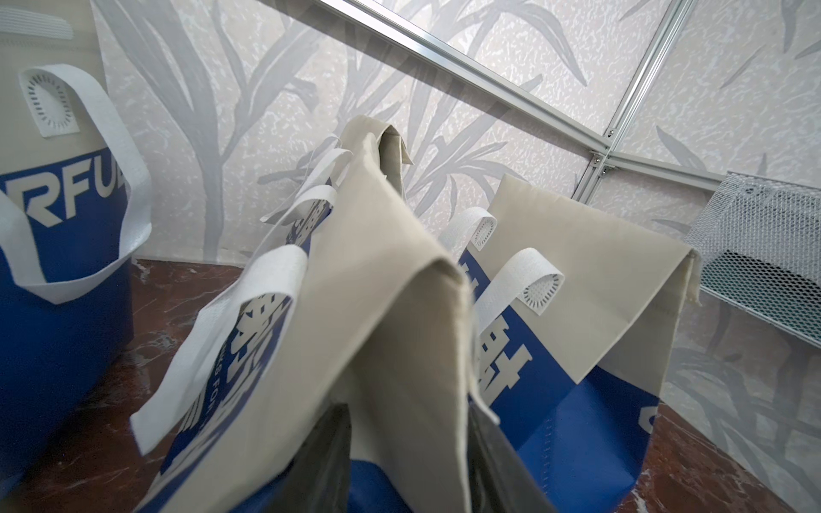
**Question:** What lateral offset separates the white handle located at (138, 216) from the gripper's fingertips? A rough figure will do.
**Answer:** It comes to 8 inches left.

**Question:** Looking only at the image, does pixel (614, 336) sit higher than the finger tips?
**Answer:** Yes.

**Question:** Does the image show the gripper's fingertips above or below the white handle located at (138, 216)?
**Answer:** In the image, the gripper's fingertips are below the white handle located at (138, 216).

